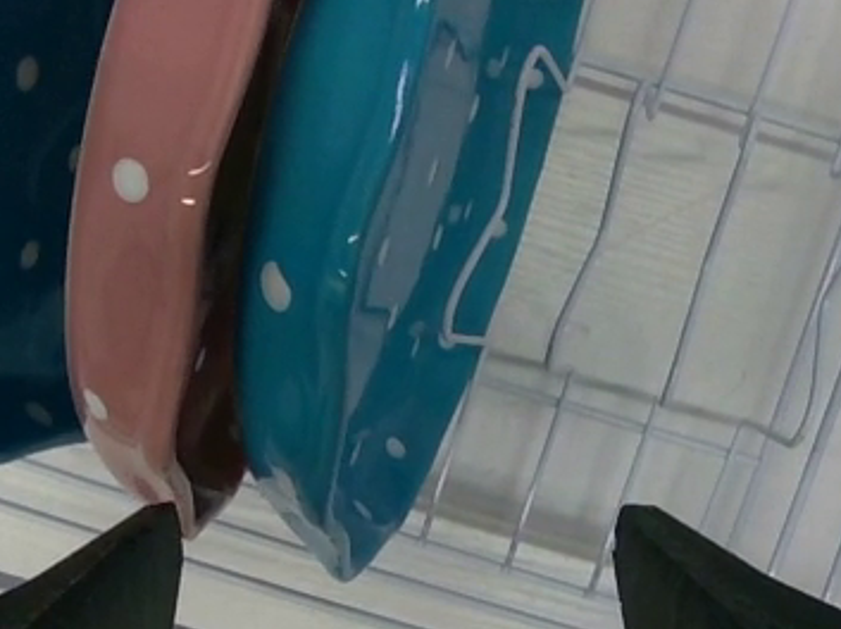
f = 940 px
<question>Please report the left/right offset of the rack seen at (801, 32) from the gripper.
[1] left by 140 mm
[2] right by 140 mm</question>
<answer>[2] right by 140 mm</answer>
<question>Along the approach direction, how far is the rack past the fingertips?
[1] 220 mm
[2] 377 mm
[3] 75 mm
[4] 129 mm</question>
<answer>[1] 220 mm</answer>
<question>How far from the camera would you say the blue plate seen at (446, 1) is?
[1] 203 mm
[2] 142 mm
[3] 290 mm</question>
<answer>[2] 142 mm</answer>
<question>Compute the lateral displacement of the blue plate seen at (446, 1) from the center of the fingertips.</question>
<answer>right by 8 mm</answer>
